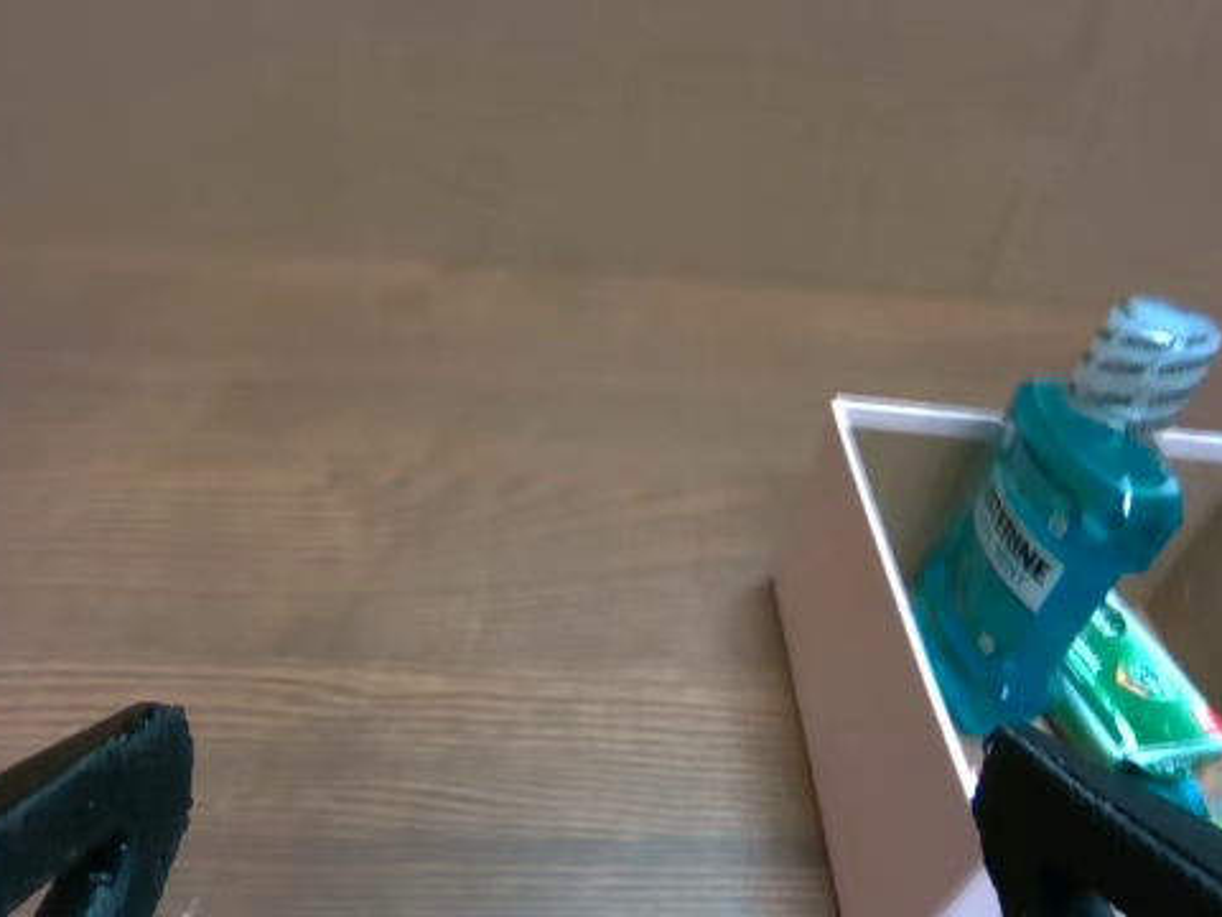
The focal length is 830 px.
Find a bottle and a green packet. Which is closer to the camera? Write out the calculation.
Bottle: pixel (1067, 523), depth ≈ 26.8 cm
Green packet: pixel (1129, 711), depth ≈ 31.4 cm
Depths: 26.8 < 31.4
Closer: bottle
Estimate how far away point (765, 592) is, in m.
0.385
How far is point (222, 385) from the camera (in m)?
0.472
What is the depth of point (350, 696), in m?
0.321
